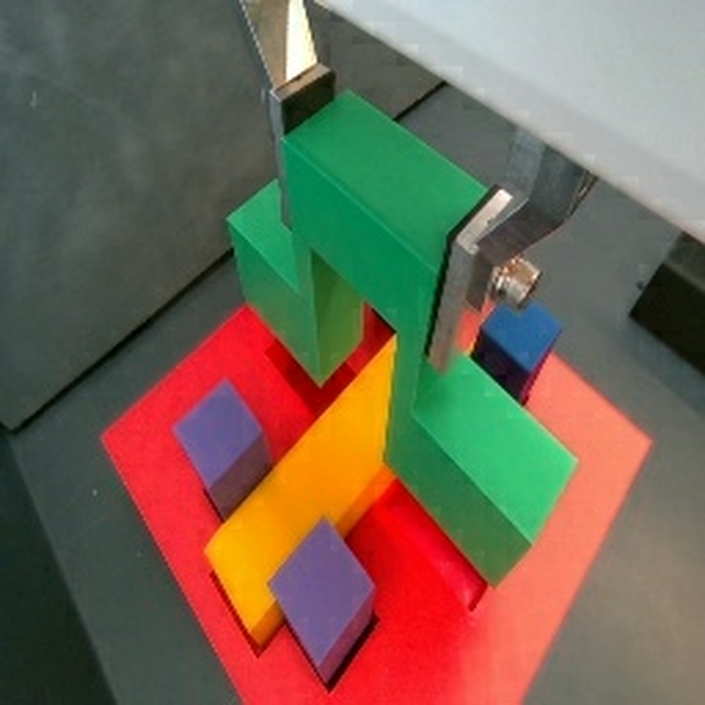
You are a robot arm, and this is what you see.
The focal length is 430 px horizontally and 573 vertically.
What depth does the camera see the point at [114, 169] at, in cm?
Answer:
33.3cm
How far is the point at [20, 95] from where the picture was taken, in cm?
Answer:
29.9cm
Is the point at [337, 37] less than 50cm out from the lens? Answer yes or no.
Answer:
Yes
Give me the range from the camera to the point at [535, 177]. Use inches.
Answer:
3.6in
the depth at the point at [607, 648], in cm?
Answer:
25.0cm
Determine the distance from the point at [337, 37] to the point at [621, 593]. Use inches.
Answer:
16.5in
